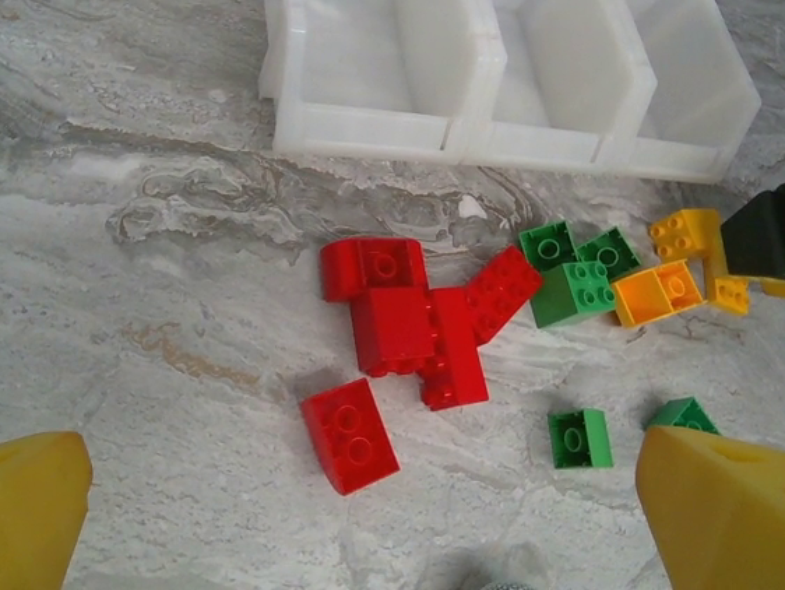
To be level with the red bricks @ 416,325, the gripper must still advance 17.7 centimeters.
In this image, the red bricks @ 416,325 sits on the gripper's right.
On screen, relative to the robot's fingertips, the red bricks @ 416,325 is higher.
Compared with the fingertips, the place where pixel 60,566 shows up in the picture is lower.
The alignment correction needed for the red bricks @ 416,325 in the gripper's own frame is 3.0 centimeters right and 8.6 centimeters down.
